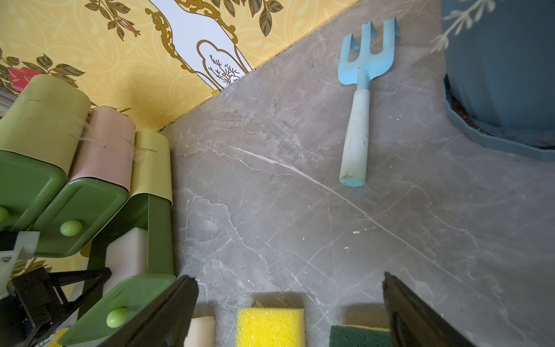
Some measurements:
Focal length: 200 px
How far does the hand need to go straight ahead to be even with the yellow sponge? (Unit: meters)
Around 0.044 m to go.
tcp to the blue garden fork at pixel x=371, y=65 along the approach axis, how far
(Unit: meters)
About 0.194 m along the axis.
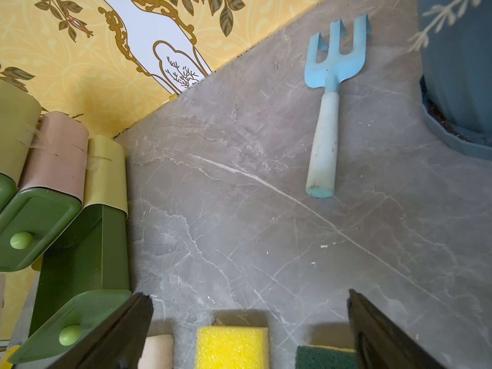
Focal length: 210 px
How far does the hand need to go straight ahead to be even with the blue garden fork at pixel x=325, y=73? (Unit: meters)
Around 0.196 m to go.
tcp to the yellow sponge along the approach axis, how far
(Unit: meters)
About 0.043 m along the axis.
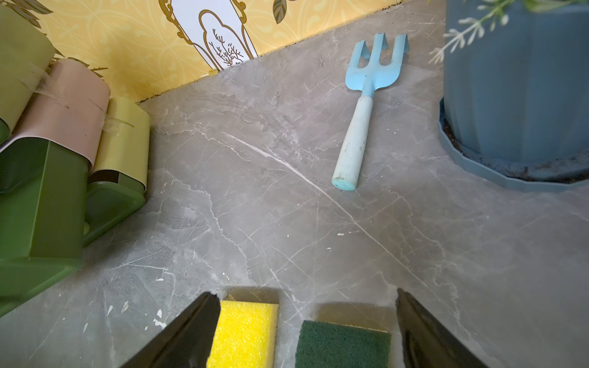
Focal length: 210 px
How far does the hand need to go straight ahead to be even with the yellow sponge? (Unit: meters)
Around 0.043 m to go.
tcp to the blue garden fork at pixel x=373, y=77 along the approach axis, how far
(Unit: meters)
About 0.210 m along the axis.
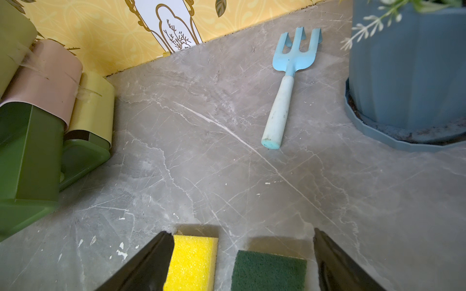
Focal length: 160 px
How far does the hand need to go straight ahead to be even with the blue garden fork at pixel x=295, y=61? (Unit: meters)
Around 0.213 m to go.
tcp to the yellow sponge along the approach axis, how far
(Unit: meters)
About 0.041 m along the axis.
